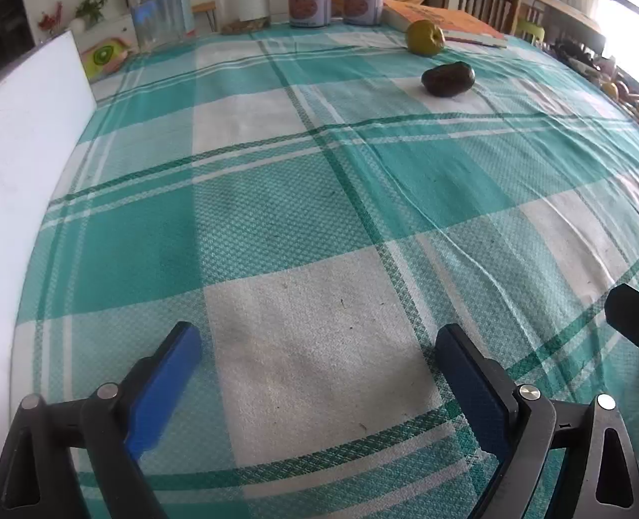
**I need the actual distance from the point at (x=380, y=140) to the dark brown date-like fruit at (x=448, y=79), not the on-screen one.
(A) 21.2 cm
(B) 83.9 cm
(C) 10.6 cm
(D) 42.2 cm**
(C) 10.6 cm

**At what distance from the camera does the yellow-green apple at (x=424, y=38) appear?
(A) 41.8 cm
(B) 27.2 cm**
(B) 27.2 cm

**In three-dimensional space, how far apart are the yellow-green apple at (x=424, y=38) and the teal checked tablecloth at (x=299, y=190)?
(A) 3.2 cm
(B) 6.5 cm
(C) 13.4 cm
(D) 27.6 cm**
(D) 27.6 cm

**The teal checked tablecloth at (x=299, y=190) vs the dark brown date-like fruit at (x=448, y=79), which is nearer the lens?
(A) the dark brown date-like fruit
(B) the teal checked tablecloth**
(B) the teal checked tablecloth

